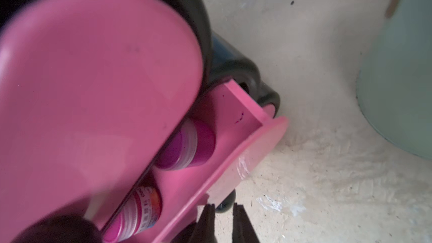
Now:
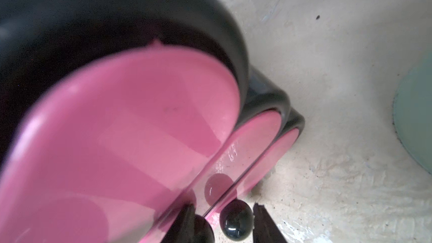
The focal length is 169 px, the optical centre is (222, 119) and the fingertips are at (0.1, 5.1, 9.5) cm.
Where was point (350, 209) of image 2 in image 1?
[321, 177]
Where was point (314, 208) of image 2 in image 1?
[290, 179]
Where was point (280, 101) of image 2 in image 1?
[249, 71]
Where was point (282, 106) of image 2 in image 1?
[252, 77]
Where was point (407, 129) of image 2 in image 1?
[367, 101]
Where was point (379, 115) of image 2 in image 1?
[345, 91]
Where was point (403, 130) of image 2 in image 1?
[365, 103]
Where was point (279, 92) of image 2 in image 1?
[248, 61]
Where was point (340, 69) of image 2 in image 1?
[312, 50]
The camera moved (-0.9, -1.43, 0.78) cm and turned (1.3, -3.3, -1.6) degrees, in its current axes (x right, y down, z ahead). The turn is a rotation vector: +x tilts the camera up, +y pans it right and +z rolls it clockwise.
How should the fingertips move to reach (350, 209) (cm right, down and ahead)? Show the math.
In image 1: (321, 177)
Lens distortion: small
With the camera's turn undone = (321, 177) rotated by (-1.3, 3.3, 1.6) degrees = (334, 187)
Parallax in y = 187 - 209 = -22 px
Pixels from centre = 187 - 119 = 68 px
Depth = (focal length × move down - pixels from centre × move ahead) / parallax = (169 × (-1.43) - 68 × 0.78) / (-22) = (-241.67 - 53.04) / (-22) = -294.71 / (-22) = 13.4 cm
Right of the camera ≈ 10.1 cm
Down from the camera ≈ 6.7 cm
Offset = (right, down, depth) - fingertips = (10.1, 6.7, 13.4) - (0.1, 5.1, 9.5) = (10.0, 1.6, 3.9) cm
If I closed now, would that point be between the fingertips? no
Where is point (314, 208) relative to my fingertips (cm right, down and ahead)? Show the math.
In image 1: (290, 179)
Lens distortion: small, but non-square pixels can throw off triangulation
Depth by eye ≈ 15.2 cm
Right of the camera ≈ 8.3 cm
Down from the camera ≈ 7.4 cm
Offset = (right, down, depth) - fingertips = (8.3, 7.4, 15.2) - (0.1, 5.1, 9.5) = (8.2, 2.3, 5.7) cm
If I closed now, would that point be between the fingertips? no
